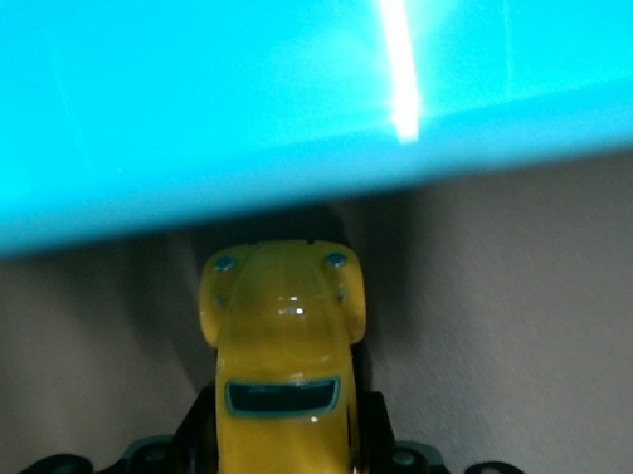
For this image, determine the depth of point 366,441. Use cm. A rough figure will do. Answer in JSON. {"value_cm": 13}
How much is the distance from point 422,304 to point 521,225 (cm)? A rough figure will do. Answer in JSON. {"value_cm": 4}
In terms of distance to the camera, which is greater: point 509,257 or point 243,399? Answer in JSON. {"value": "point 509,257"}
Find out if point 108,430 is farther than 20 cm from the camera
Answer in JSON. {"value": false}
How far off is point 422,304 from whoever took this picture (cm)? A rough figure will do. Answer in JSON. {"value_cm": 16}
Looking at this photo, what's the depth of point 521,225 (cm)? A rough figure will do. Answer in JSON. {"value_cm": 15}
Depth of point 112,394 from the viewer (cm)? A rough figure will do. Answer in JSON. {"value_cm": 17}
